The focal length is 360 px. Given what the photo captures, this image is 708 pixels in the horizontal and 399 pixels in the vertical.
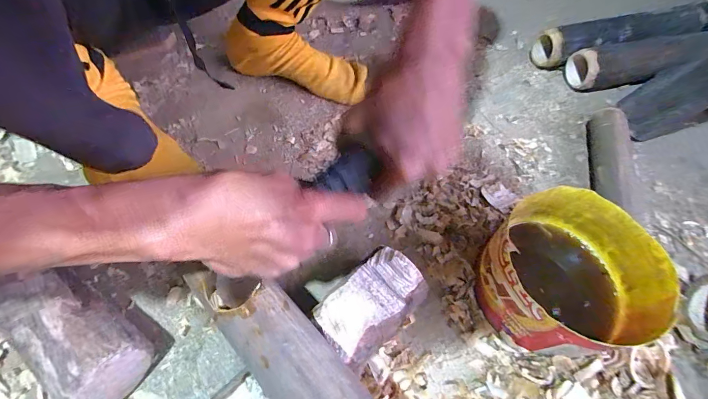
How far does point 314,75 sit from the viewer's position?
0.530 metres

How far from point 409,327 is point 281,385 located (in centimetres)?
16.1

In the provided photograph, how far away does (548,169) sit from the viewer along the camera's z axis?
0.499 metres

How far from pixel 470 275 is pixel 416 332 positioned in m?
0.086

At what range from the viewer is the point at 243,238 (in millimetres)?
228

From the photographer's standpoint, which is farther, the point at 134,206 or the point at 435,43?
the point at 435,43

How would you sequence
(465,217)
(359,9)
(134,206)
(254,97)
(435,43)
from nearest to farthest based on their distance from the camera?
(134,206) < (435,43) < (465,217) < (254,97) < (359,9)

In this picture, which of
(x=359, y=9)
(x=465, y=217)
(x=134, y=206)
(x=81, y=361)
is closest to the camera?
(x=134, y=206)

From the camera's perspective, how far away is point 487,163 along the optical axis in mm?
503

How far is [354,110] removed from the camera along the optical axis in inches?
10.19

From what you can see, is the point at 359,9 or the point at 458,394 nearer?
the point at 458,394

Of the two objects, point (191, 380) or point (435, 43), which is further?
point (191, 380)

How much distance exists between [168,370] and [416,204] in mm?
319

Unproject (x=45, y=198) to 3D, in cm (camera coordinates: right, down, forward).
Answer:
(-16.9, -0.1, 20.1)

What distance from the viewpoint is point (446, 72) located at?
24.0 cm

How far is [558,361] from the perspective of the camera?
34.4 centimetres

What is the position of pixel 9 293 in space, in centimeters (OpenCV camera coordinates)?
(-29.1, 7.9, 30.9)

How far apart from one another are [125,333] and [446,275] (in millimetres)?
317

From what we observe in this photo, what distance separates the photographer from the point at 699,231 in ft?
1.468

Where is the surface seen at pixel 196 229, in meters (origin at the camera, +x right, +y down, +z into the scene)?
(-0.094, 0.018, 0.219)

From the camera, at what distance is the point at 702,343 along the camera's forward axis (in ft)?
1.219

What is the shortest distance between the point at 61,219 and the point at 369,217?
0.996ft
